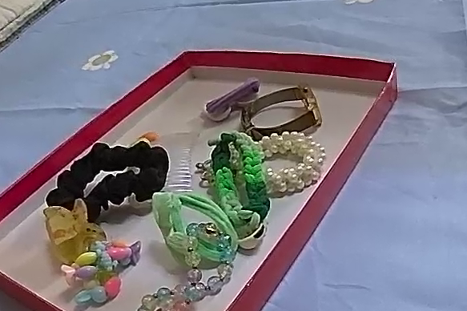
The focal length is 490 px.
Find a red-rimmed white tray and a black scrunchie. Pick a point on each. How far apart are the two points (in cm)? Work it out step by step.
Red-rimmed white tray: at (2, 242), depth ≈ 33.6 cm
Black scrunchie: at (145, 166), depth ≈ 33.3 cm
Gap in the image plane ≈ 12.1 cm
Depth gap = 33.6 - 33.3 = 0.3 cm
Total distance = √(gap in the image plane² + depth gap²) = √(12.1² + 0.3²) = 12.1 cm
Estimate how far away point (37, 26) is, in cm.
76.7
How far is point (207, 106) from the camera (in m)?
0.39
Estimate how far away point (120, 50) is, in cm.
57.6
